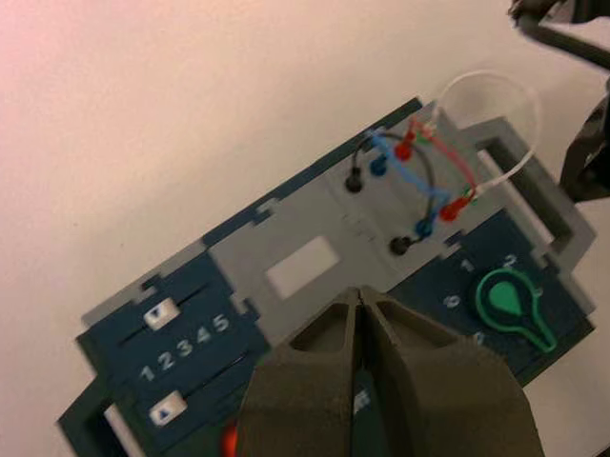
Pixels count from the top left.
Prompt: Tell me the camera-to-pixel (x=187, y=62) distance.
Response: The distance from the camera to pixel (x=187, y=62) is 43.4 cm.

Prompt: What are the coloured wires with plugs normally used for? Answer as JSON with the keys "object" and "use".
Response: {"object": "wires with plugs", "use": "making electrical connections"}

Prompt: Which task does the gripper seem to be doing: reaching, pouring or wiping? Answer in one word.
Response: Reaching

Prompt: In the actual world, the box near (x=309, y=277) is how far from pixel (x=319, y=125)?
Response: The direct distance between the box near (x=309, y=277) and pixel (x=319, y=125) works out to 18.2 cm.

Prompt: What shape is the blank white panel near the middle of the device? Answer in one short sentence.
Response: The blank white panel is a rectangle.

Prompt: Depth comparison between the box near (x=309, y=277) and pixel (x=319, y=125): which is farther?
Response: Of the box near (x=309, y=277) and pixel (x=319, y=125), the one farther from the camera is pixel (x=319, y=125).

